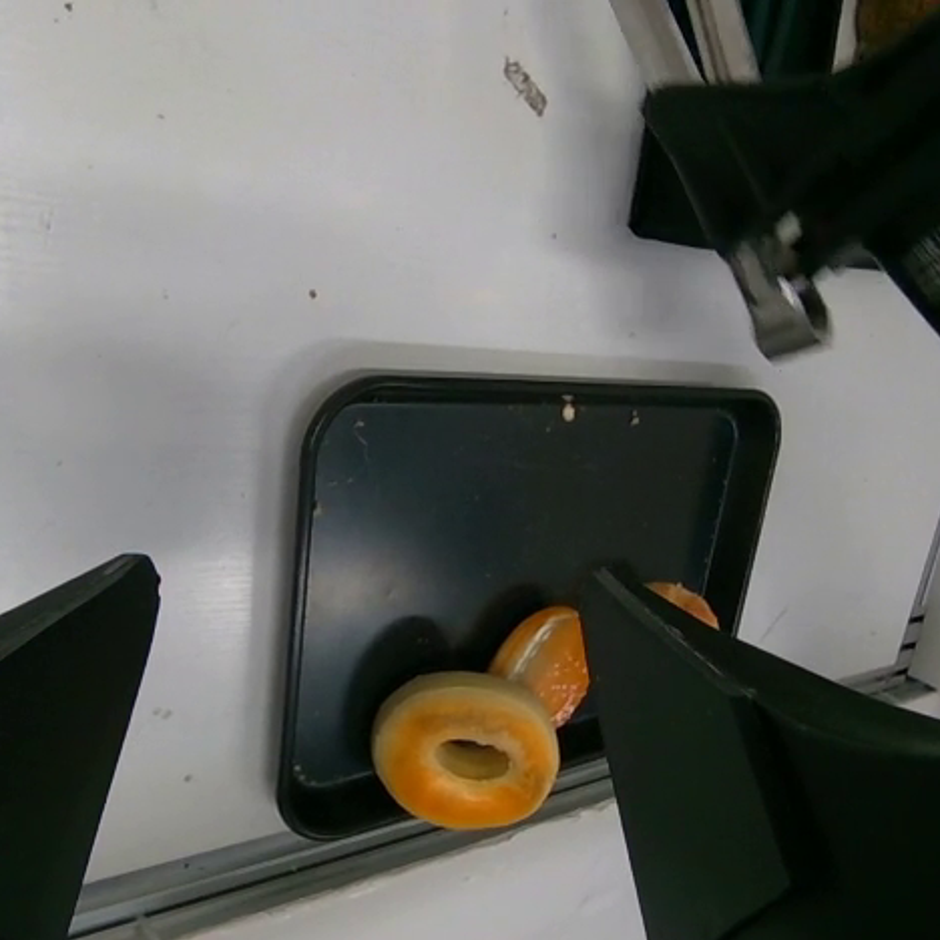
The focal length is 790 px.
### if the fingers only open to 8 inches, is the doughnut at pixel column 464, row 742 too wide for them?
No.

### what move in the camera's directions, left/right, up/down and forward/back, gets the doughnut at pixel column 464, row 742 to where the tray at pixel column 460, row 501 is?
Left by 0.1 inches / up by 5.0 inches / forward by 0.1 inches.

